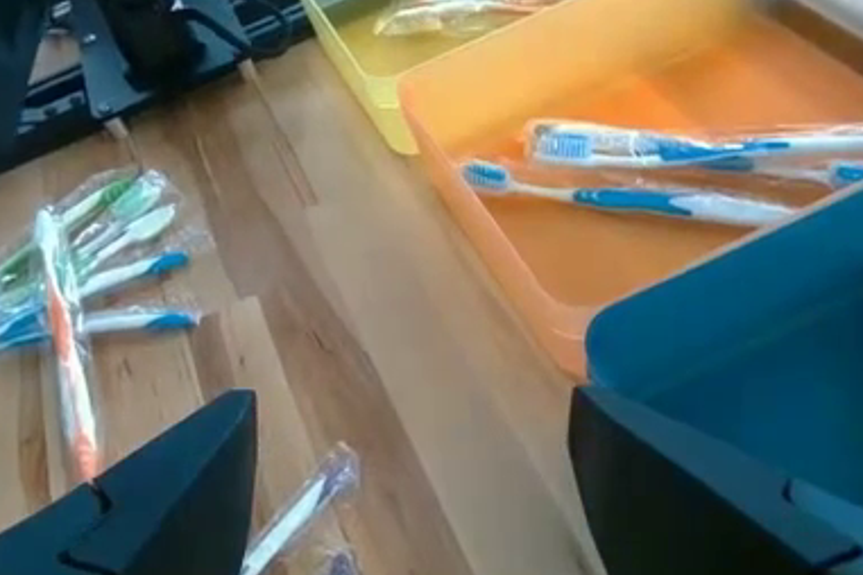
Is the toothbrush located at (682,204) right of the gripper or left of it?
Right
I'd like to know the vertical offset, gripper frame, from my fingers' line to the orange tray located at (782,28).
Up 48 mm
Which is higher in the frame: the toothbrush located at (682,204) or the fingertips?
The toothbrush located at (682,204)
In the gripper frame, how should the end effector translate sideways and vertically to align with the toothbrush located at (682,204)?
Right 153 mm, down 35 mm
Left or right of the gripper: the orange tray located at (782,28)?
Right
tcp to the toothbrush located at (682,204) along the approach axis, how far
264 mm
